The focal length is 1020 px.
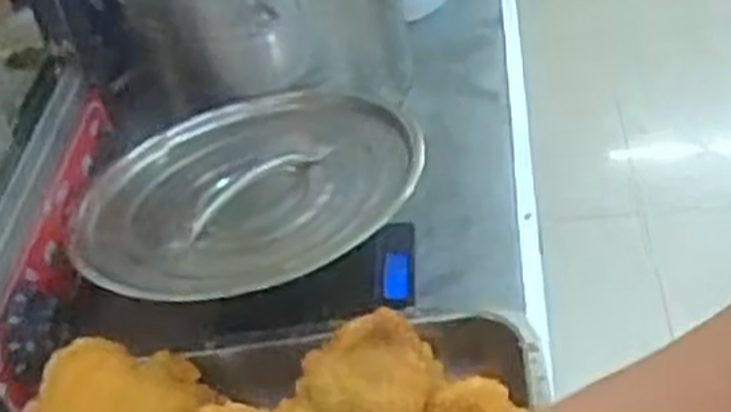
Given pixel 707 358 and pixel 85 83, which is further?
pixel 85 83

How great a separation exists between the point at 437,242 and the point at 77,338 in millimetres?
235

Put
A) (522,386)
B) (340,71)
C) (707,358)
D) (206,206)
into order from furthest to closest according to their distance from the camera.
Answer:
1. (340,71)
2. (206,206)
3. (522,386)
4. (707,358)

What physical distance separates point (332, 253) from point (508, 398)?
136 mm

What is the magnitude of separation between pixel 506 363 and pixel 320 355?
10.2cm

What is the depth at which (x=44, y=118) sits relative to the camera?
0.693m

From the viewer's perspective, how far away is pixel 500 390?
0.548 metres

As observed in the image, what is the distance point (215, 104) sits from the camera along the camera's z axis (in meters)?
0.744

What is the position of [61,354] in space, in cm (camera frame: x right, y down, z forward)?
(-16.4, 8.0, 59.6)

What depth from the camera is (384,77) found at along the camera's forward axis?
2.647 ft

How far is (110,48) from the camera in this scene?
0.708 m

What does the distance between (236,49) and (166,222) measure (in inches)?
5.13

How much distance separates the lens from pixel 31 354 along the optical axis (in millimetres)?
605

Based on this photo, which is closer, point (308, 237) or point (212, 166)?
point (308, 237)

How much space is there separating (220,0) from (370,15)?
140 mm

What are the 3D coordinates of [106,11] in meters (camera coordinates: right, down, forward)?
(-0.166, -0.127, 0.690)

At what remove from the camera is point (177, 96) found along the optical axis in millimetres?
736

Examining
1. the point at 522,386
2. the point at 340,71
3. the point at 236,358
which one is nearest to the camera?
the point at 522,386

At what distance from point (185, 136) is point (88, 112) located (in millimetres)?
65

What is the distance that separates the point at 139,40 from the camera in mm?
707

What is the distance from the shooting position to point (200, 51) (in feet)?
2.359

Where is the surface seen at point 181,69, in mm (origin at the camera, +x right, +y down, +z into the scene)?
(-125, -94, 725)

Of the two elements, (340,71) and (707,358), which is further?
(340,71)
